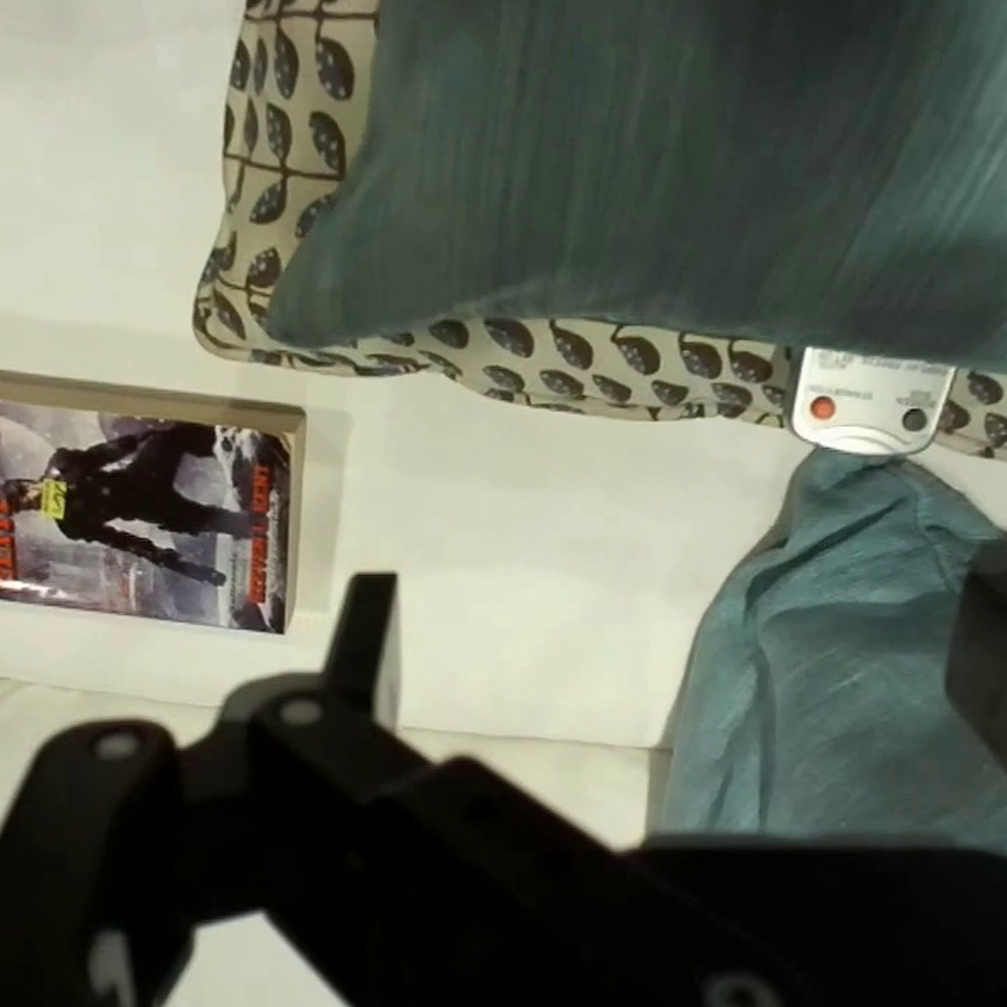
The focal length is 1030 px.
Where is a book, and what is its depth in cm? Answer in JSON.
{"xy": [105, 505], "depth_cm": 47.0}
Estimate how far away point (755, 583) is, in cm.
50.1
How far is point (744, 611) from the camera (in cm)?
50.3
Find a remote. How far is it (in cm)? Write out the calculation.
Pixel: (873, 402)
Opposite edges: (794, 395), (940, 413)
Span in pixels = √((940 - 794)² + (413 - 395)²) = 147 px
Physical span ≈ 4.5 cm
Depth = focal length × physical span / span in pixels = 1030 × 4.5 / 147 = 31.5 cm
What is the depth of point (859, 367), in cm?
31.0
